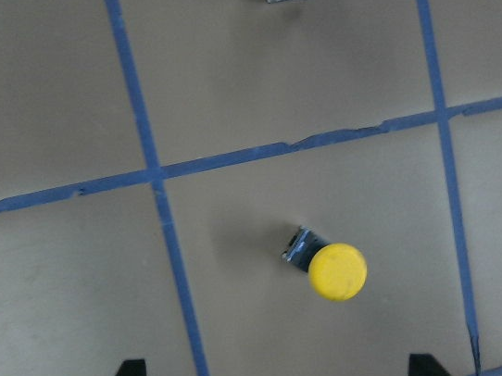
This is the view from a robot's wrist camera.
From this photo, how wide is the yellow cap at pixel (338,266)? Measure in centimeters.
3.7
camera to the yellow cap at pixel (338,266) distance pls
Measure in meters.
0.279
